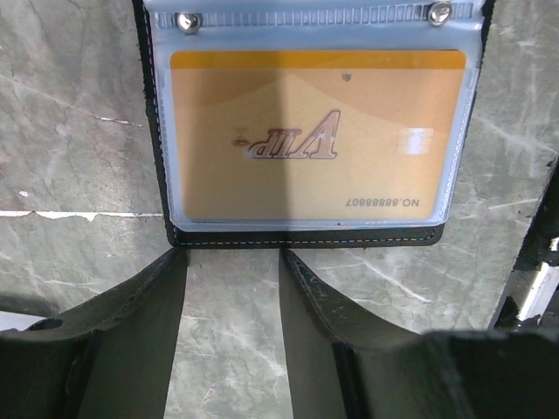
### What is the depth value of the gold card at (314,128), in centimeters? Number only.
11.7

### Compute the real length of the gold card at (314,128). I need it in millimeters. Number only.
85

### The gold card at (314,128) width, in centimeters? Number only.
5.4

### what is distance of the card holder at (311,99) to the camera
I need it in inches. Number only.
4.4

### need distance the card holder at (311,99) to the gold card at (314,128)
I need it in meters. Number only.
0.009

